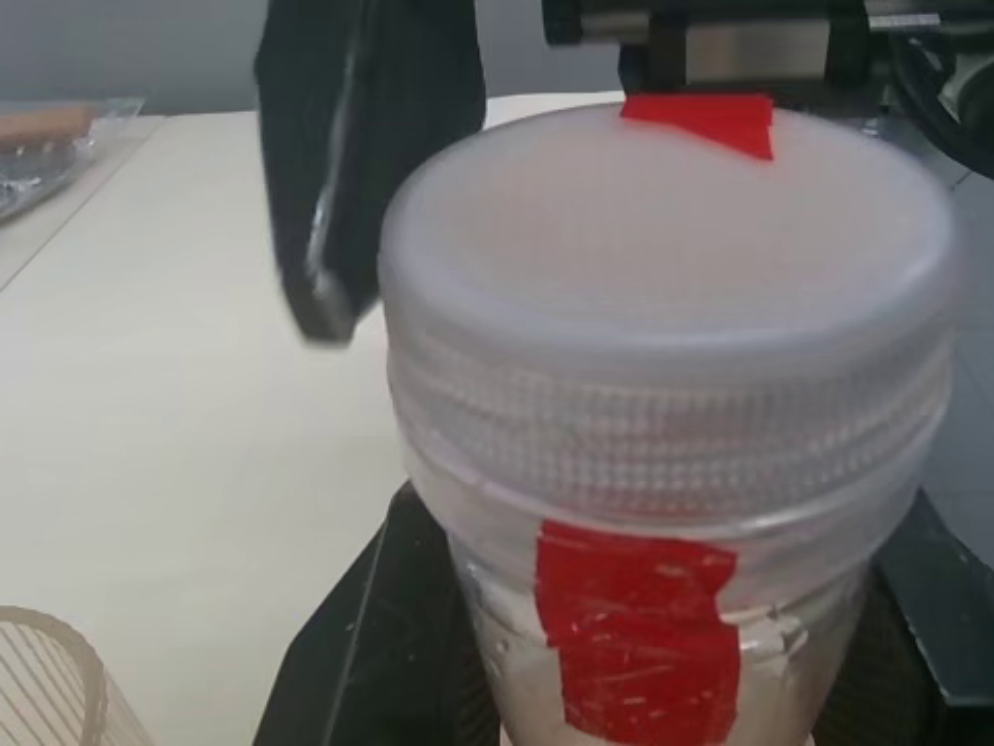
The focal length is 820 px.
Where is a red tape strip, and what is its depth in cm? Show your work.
Location: (629, 610)
Edges: (548, 635), (736, 635)
Span in the image = 736 − 548 = 188 px
Actual span ≈ 1.3 cm
Depth = focal length × actual span ÷ span in the image = 820 × 1.3 ÷ 188 = 5.7 cm
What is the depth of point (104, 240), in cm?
48.3
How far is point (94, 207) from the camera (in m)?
0.520
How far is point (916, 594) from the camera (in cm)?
6.1
